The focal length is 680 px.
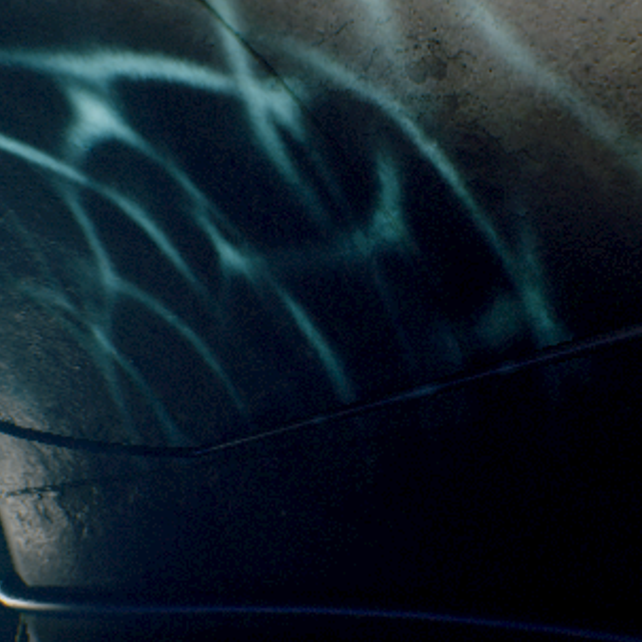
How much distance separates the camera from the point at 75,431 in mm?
3387

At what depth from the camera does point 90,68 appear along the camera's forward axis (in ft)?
6.92

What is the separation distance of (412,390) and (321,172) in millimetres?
690

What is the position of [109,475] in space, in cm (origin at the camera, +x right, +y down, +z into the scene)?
(-99, 75, 336)

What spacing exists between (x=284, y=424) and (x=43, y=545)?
2118mm

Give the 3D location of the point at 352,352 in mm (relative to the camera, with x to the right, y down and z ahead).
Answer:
(120, 117, 2314)

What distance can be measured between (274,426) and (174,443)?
0.74 m

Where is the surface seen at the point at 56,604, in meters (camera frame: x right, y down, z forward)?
(-1.34, 1.48, 3.60)

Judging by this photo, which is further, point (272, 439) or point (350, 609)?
point (272, 439)

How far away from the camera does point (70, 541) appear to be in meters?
3.63

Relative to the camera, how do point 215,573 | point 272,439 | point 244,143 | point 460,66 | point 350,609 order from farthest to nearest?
1. point 215,573
2. point 272,439
3. point 350,609
4. point 244,143
5. point 460,66

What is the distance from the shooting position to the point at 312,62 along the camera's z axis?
5.87 feet

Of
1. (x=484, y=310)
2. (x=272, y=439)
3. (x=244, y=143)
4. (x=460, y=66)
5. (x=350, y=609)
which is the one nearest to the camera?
(x=460, y=66)

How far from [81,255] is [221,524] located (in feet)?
4.12

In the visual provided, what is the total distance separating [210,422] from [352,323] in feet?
3.09

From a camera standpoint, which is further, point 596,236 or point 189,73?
point 189,73

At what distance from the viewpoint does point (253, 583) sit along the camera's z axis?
9.55 ft

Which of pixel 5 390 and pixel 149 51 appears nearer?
pixel 149 51

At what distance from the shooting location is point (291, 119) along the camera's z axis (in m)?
1.96

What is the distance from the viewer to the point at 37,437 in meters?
2.86

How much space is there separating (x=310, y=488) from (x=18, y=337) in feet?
5.11

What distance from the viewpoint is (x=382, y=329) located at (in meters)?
2.20

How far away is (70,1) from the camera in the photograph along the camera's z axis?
195cm
